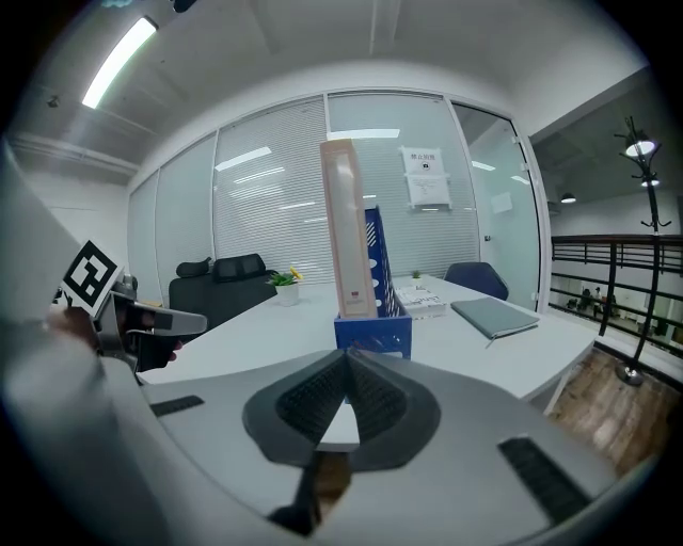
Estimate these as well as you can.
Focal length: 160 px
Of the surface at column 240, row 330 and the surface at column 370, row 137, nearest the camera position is the surface at column 240, row 330.
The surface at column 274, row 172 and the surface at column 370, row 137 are 0.775 m apart.
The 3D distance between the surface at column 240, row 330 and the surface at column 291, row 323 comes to 0.174 m.
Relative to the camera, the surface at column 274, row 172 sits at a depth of 1.062 m.
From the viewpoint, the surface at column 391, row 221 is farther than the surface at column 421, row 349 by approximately 0.769 m.
